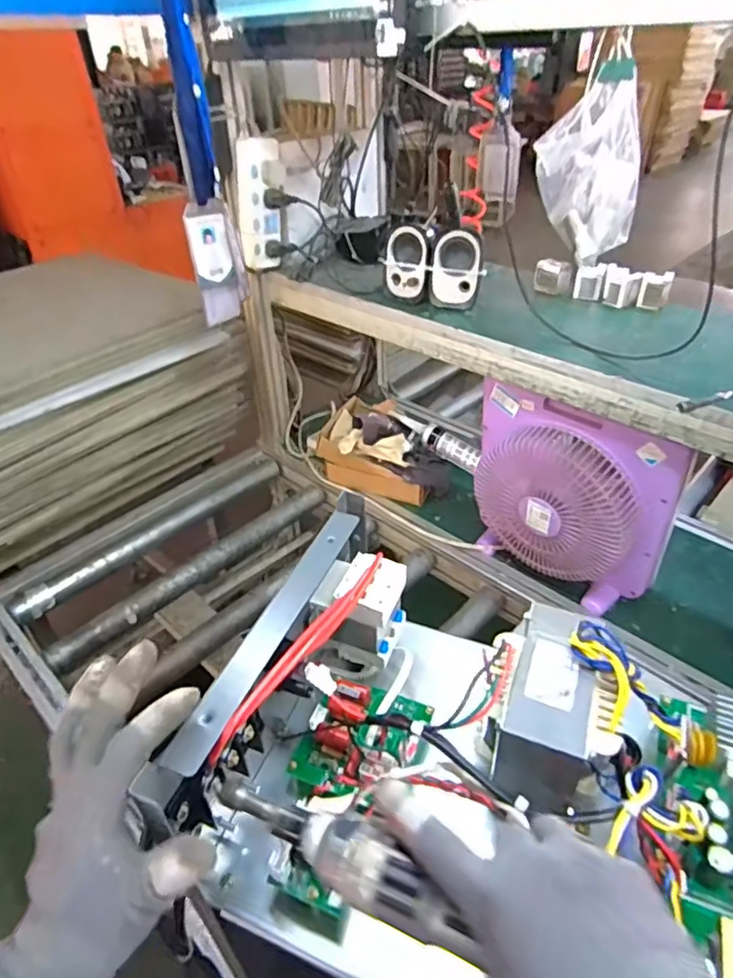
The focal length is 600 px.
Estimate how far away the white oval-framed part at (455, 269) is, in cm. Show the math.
Edges: (461, 228), (452, 309)
Physical size ≈ 13.0 cm
Size in the image = √((461 - 452)² + (309 - 228)²) = 81 px
Depth = focal length × physical size / size in the image = 600 × 13.0 / 81 = 96.3 cm
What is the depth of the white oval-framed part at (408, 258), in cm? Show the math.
Edges: (406, 224), (404, 301)
Physical size ≈ 12.5 cm
Size in the image = √((406 - 404)² + (301 - 224)²) = 77 px
Depth = focal length × physical size / size in the image = 600 × 12.5 / 77 = 97.4 cm
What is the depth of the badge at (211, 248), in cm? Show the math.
Edges: (202, 213), (216, 285)
Physical size ≈ 11.0 cm
Size in the image = √((216 - 202)² + (285 - 213)²) = 73 px
Depth = focal length × physical size / size in the image = 600 × 11.0 / 73 = 90.4 cm
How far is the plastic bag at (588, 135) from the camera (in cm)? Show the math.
Edges: (617, 31), (626, 242)
Physical size ≈ 34.4 cm
Size in the image = √((626 - 617)² + (242 - 31)²) = 211 px
Depth = focal length × physical size / size in the image = 600 × 34.4 / 211 = 97.8 cm
